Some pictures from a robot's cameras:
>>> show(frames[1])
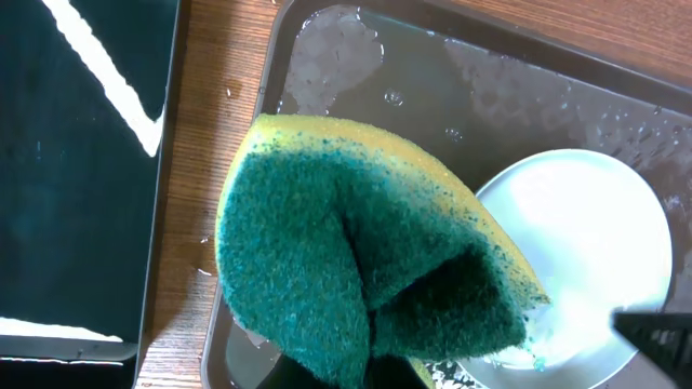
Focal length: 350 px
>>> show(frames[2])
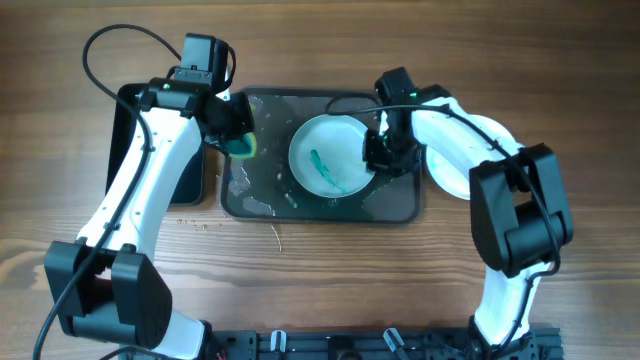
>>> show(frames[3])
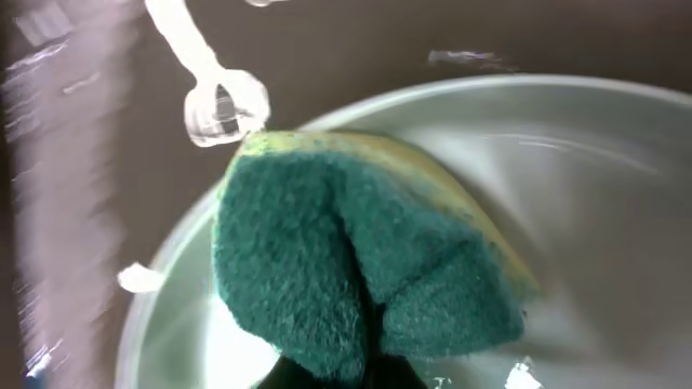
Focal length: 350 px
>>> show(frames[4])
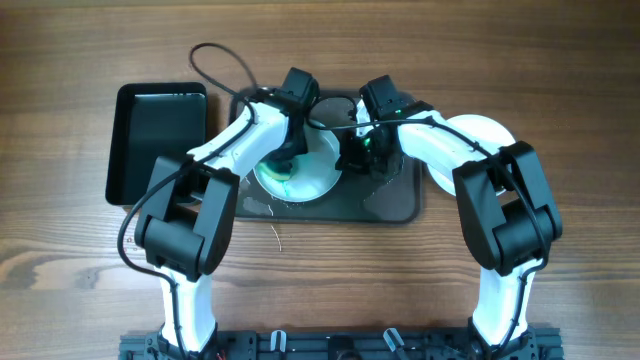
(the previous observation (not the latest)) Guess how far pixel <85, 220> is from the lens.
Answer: 10.0 centimetres
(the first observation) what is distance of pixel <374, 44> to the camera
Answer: 22.4 centimetres
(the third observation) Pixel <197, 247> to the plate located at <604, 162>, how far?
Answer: 10.7 centimetres
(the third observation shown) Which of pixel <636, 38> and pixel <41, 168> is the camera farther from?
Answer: pixel <41, 168>
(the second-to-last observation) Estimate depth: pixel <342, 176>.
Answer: 7.2 centimetres
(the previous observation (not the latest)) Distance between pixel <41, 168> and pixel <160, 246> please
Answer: 4.0 centimetres
